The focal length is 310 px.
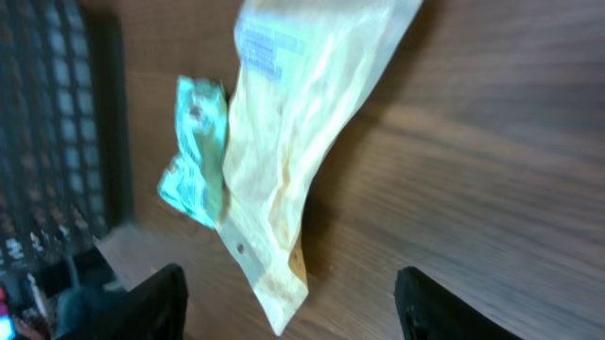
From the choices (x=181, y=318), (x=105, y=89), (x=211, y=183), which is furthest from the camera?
(x=105, y=89)

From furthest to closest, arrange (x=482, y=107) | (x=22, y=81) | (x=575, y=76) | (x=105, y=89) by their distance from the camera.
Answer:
(x=105, y=89) > (x=22, y=81) > (x=482, y=107) > (x=575, y=76)

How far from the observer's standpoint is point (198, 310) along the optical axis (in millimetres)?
388

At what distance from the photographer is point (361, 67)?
0.450ft

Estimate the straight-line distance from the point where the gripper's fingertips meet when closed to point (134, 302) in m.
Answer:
0.046

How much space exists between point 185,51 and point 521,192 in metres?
0.303

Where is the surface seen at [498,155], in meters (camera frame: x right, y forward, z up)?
(0.090, 0.137, 0.006)

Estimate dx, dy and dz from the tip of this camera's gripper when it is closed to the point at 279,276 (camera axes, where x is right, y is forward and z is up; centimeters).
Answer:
(-1.4, 11.9, -4.0)

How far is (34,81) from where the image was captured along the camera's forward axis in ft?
1.152

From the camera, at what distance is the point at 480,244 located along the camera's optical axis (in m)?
0.148

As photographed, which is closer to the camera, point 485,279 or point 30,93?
point 485,279

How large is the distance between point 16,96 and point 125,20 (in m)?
0.155

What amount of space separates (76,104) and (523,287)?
483 millimetres

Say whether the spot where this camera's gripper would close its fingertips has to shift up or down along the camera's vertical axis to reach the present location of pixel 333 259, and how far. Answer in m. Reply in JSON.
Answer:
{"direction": "down", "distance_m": 0.029}

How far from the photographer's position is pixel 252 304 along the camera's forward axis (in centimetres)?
29.6

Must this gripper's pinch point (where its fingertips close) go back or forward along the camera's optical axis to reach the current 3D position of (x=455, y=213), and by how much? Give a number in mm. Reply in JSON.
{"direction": "forward", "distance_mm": 60}

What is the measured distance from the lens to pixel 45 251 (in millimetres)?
410

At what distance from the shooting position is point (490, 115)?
13.7 cm

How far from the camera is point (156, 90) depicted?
1.204ft

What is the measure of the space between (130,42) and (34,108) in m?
0.137

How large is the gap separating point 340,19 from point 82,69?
38.8cm

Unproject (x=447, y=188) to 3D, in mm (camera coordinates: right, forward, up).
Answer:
(75, 155, -10)

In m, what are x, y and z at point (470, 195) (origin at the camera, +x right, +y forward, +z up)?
(0.083, 0.148, -0.013)

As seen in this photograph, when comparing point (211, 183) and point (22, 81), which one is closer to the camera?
point (211, 183)

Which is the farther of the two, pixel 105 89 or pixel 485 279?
pixel 105 89

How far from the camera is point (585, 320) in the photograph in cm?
12.6

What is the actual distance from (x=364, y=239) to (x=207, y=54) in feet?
0.705
